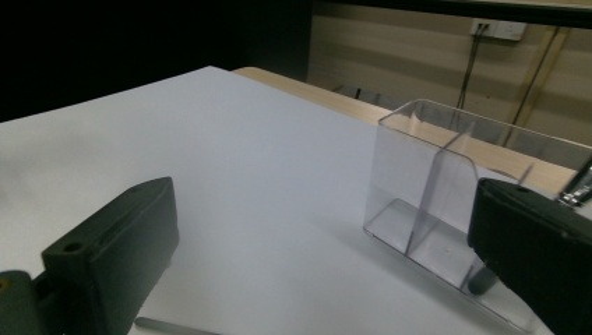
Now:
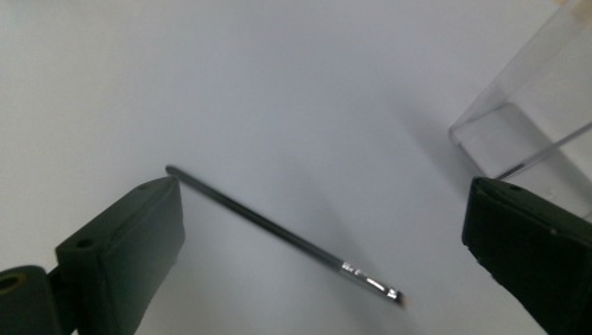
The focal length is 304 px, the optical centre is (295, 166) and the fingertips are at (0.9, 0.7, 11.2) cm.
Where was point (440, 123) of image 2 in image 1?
[354, 224]
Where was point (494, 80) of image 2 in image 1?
[370, 183]
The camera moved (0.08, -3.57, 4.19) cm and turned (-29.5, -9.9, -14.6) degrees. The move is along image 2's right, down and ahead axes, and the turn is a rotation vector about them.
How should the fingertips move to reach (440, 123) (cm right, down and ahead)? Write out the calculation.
In image 1: (354, 224)
Lens distortion: small
Without the rotation = (354, 224) rotated by (29.5, 9.9, 14.6) degrees = (417, 85)
Parallax in y = 85 - 123 = -38 px
Pixels from centre = 85 - 166 = -81 px
Depth = (focal length * move down - pixels from centre * move ahead) / parallax = (304 * (-3.57) - (-81) * 4.19) / (-38) = (-1085.28 - (-339.39)) / (-38) = -745.89 / (-38) = 19.6 cm
Right of the camera = (x - centre x) * depth / focal length = (440 - 295) * 19.6 / 304 = 9.3 cm
Down from the camera = (y - centre y) * depth / focal length = (123 - 166) * 19.6 / 304 = -2.8 cm
Offset = (right, down, depth) - fingertips = (9.3, -2.8, 19.6) - (0.9, 0.7, 11.2) = (8.4, -3.5, 8.4) cm
If I closed now, would that point be between the fingertips? no
